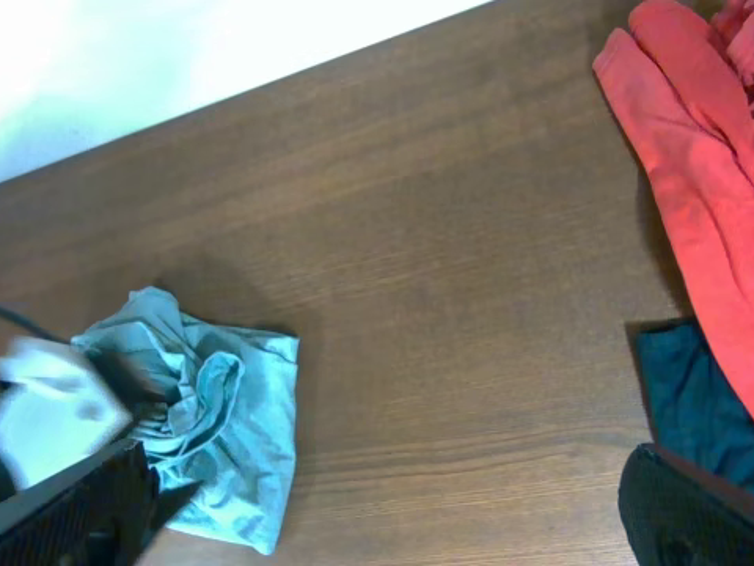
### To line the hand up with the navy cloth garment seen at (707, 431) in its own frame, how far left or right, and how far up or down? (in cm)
right by 24.0 centimetres, down by 18.9 centimetres

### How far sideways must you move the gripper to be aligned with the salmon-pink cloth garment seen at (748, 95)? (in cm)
right by 27.5 centimetres

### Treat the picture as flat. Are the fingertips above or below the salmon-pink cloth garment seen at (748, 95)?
below

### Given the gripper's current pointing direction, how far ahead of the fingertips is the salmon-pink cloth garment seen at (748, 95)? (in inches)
13.5 inches

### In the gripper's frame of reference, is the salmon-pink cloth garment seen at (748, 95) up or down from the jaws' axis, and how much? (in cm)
up by 4.1 centimetres

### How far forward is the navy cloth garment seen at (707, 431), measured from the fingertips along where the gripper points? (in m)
0.229 metres

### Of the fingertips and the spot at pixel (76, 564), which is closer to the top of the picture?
the fingertips

